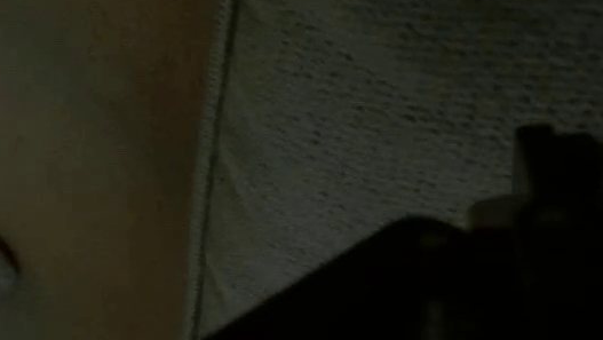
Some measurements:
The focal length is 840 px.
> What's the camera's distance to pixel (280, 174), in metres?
0.252 m
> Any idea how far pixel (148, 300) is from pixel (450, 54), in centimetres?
93.5 cm
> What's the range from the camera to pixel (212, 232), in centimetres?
31.1 cm
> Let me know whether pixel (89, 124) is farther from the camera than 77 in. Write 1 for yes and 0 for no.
0
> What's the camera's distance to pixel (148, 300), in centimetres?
108.5 cm
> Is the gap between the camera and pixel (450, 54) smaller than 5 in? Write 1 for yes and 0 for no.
0
